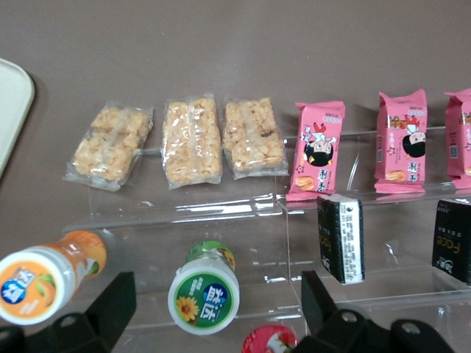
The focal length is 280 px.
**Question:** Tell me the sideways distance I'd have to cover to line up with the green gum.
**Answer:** Looks like 0.6 inches left.

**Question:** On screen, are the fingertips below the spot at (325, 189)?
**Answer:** Yes.

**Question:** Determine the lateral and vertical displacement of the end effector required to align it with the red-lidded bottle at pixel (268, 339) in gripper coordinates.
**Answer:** It's 1.3 inches right and 3.2 inches down in the gripper's frame.

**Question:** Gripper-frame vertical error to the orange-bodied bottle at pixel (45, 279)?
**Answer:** Should be 1.1 inches down.

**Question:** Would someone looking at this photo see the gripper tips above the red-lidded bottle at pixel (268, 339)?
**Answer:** Yes.

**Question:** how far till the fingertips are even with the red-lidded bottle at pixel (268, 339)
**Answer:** About 2.2 inches.

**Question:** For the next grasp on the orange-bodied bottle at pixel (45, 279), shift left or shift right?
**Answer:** I'm going with left.

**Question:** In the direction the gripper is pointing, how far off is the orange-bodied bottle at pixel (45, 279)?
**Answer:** 1.9 inches ahead.

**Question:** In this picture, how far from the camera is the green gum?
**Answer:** 8.4 inches.

